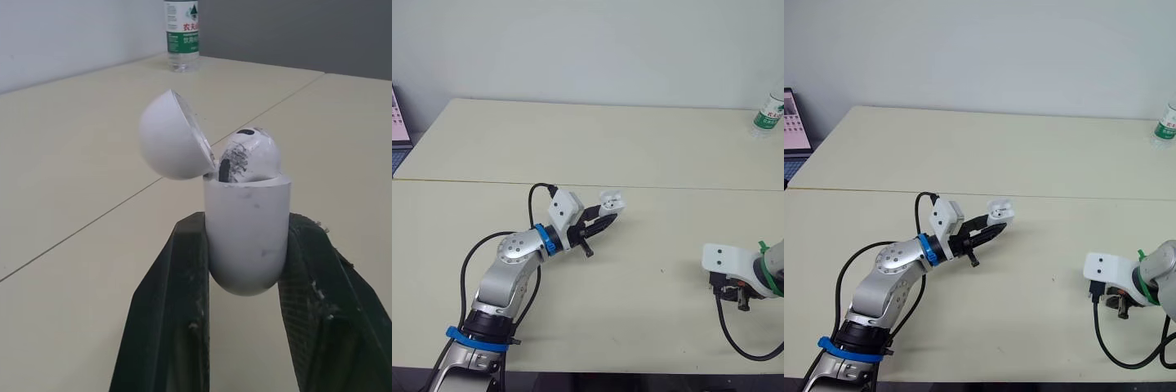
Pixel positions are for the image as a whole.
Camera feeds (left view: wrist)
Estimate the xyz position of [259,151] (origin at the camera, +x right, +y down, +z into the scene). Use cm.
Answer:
(1.4, -1.0, 7.1)

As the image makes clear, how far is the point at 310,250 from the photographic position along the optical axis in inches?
2.71

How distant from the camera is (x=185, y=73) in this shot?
0.661 metres

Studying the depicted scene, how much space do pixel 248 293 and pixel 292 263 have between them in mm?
14

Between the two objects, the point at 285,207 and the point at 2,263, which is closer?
the point at 285,207

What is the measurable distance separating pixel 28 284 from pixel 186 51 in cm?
56.5

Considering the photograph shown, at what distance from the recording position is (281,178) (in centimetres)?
7.3

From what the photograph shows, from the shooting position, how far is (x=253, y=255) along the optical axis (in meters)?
0.074

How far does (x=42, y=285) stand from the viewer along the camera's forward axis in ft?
0.681

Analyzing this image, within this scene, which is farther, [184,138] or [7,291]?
[7,291]

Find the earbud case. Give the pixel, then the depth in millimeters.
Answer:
(246, 237), 73 millimeters

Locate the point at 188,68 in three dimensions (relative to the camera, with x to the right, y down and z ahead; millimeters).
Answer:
(-16, -264, 677)

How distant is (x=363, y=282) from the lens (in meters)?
0.064

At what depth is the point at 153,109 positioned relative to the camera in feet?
0.245

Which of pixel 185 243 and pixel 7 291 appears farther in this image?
pixel 7 291

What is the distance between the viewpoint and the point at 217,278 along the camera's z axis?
8.0 cm
